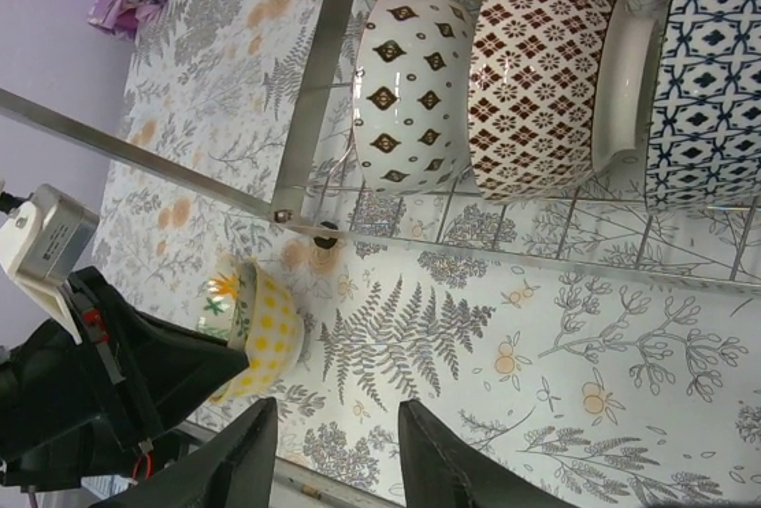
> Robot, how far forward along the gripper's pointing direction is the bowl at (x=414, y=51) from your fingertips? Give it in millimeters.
Still 171 millimeters.
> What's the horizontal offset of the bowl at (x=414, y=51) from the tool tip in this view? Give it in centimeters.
Should be 3.6 centimeters right.
